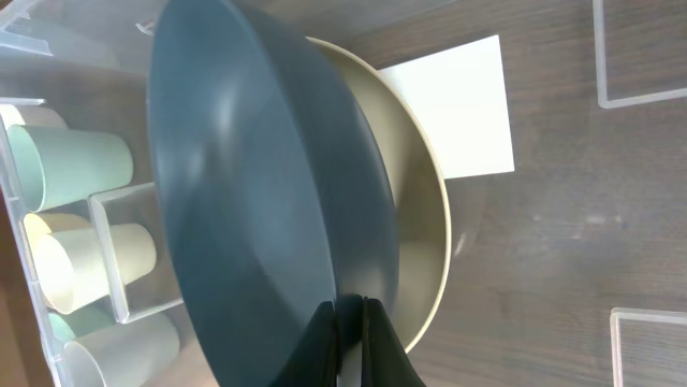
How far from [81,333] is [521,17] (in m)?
0.427

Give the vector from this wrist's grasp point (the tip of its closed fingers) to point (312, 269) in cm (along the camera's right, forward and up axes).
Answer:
(-1.3, 7.8, -0.3)

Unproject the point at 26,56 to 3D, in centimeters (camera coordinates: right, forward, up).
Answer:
(-17.1, 18.8, 7.4)

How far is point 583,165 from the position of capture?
0.574ft

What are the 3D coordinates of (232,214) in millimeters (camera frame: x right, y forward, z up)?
(-60, 193, -12)

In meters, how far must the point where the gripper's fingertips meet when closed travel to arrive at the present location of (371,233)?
0.026

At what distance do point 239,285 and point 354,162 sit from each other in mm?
124

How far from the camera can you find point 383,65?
0.708ft

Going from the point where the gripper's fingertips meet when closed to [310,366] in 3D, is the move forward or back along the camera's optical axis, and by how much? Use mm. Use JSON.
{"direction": "back", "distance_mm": 31}

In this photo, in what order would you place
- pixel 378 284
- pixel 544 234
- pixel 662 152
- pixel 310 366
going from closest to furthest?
1. pixel 310 366
2. pixel 378 284
3. pixel 662 152
4. pixel 544 234

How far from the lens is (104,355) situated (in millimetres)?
316

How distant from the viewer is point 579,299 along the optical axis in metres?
0.186

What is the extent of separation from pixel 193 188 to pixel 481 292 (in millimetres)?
180

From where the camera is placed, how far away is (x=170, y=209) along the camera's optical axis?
196mm

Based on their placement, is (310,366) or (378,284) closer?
(310,366)

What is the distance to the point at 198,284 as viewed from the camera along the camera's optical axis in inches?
7.64

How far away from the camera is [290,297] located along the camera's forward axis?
18.4 cm

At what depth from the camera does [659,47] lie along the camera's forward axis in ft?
0.507

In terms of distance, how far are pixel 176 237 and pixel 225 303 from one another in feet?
0.154

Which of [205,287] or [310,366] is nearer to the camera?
[310,366]

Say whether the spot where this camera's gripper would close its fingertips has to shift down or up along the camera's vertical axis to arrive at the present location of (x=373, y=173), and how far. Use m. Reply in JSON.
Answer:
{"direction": "up", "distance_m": 0.041}

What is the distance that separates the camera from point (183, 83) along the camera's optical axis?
17.1cm

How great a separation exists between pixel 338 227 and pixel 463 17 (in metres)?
0.160

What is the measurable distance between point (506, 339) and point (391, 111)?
0.498ft

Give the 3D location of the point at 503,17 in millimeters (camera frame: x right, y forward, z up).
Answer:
(85, 180, 91)

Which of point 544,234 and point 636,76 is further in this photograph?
point 544,234

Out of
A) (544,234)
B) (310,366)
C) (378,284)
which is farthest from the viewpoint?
(544,234)
